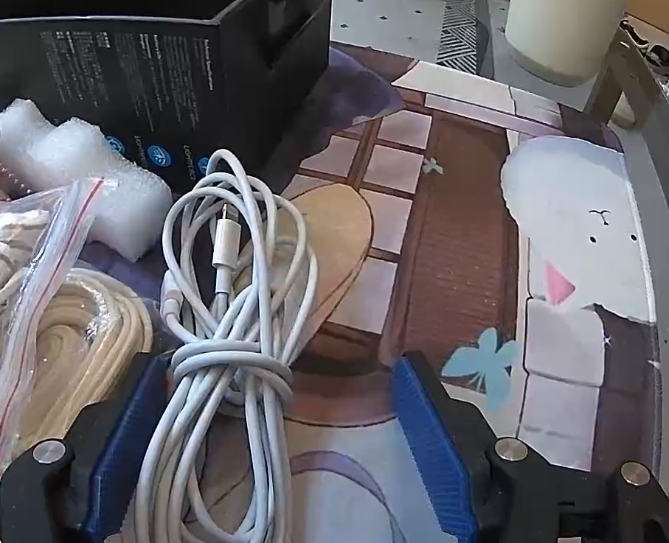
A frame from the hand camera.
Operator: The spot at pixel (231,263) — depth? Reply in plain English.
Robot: The camera sees the spot at pixel (231,263) at a depth of 12.4 cm.
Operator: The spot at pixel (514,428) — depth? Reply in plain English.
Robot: The camera sees the spot at pixel (514,428) at a depth of 12.4 cm.
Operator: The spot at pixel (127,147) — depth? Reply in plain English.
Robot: The camera sees the spot at pixel (127,147) at a depth of 15.2 cm.
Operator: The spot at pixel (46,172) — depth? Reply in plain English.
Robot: The camera sees the spot at pixel (46,172) at a depth of 12.2 cm.
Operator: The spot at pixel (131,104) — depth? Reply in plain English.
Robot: The camera sees the spot at pixel (131,104) at a depth of 13.3 cm.
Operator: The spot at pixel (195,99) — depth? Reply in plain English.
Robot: The camera sees the spot at pixel (195,99) at a depth of 12.5 cm.
